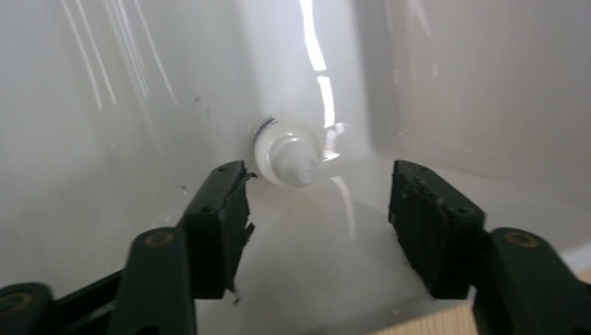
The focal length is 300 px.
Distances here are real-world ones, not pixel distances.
Operator: How distant is the spot at pixel (68, 170) from the spot at pixel (441, 50)? No need to be exact. Spell it out.
Robot: Nine inches.
Operator: Measure the straight-line distance from the spot at pixel (417, 103) to the spot at pixel (332, 99). No need to be exact. Spell it out.
Robot: Two inches.
Operator: For the log: distance between the spot at pixel (378, 179) and the spot at pixel (52, 32)? No need to be exact. Spell it out.
Robot: Eight inches.
Operator: What distance is the spot at pixel (417, 103) from the camera at? No need to be exact. Spell it out.
Robot: Seven inches.
Operator: If I'm looking through this camera, how far away is the spot at pixel (441, 50)? No need to be exact. Spell it out.
Robot: Seven inches.
